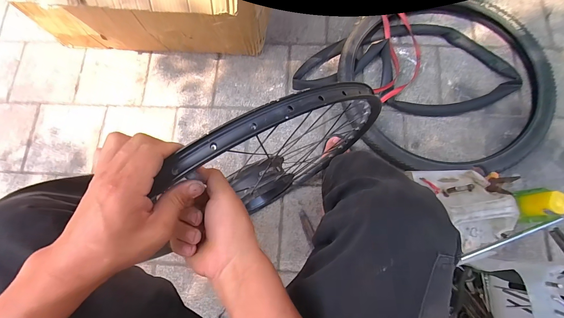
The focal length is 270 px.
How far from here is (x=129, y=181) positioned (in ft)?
0.776

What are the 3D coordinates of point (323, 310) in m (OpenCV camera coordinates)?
(0.049, 0.177, 0.313)

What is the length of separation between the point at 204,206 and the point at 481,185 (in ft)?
1.721

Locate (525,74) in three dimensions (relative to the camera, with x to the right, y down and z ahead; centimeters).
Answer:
(72.5, -25.0, 79.5)

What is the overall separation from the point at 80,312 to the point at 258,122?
1.023 ft

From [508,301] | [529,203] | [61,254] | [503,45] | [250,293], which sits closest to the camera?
[61,254]

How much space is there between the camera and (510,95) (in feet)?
2.658

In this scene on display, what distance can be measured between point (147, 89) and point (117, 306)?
0.770m

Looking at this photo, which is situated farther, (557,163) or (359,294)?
(557,163)

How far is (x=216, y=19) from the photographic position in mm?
752

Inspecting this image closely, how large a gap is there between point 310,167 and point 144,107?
609 mm

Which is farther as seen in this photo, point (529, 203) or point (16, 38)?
point (16, 38)

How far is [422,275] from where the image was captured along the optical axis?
0.284m

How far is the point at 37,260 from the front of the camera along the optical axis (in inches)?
9.33

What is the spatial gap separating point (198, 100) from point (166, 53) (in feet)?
0.717

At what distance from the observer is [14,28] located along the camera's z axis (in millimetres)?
1002

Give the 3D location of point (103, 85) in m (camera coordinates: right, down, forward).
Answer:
(-0.624, -0.257, 0.933)

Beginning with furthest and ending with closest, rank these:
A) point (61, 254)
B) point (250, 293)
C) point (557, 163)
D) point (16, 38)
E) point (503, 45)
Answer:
1. point (16, 38)
2. point (503, 45)
3. point (557, 163)
4. point (250, 293)
5. point (61, 254)

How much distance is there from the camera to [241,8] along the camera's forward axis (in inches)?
28.62

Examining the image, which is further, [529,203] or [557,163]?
[557,163]

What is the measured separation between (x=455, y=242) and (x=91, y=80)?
3.738 ft

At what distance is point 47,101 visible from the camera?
938 millimetres

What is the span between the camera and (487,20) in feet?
2.836
